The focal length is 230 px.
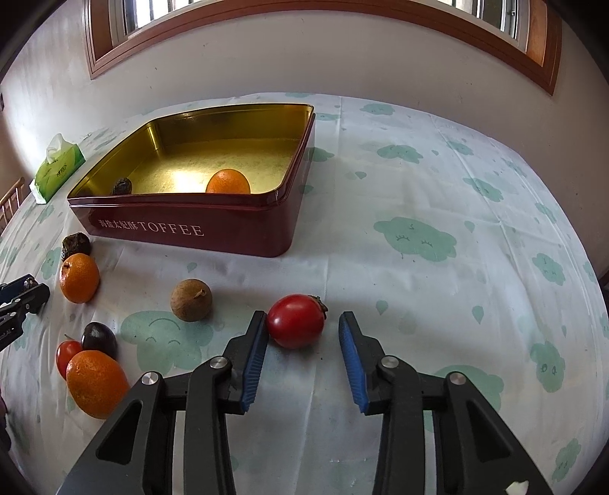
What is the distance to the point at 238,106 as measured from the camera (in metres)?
0.228

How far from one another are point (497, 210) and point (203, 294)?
0.984 feet

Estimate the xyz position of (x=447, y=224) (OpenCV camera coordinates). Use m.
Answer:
(0.128, -0.031, 0.179)

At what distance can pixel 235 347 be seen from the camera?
0.286 feet

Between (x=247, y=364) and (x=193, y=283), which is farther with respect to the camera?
(x=193, y=283)

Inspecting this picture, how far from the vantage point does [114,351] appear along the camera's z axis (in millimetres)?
109

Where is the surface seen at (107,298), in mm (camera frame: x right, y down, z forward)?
(-152, 31, 133)

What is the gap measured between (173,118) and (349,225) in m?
0.275

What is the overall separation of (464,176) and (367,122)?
0.169 metres

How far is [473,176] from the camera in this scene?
238 mm

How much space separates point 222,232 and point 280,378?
0.093 meters

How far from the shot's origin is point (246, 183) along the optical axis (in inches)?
6.53

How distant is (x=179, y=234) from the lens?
15.1 centimetres

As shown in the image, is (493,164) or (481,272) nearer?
(481,272)

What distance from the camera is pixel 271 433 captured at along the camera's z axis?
9.2cm

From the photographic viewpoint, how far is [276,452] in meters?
0.086

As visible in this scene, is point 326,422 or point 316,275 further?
point 316,275

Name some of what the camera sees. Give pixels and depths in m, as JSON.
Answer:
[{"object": "red tomato", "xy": [296, 321], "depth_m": 0.107}]
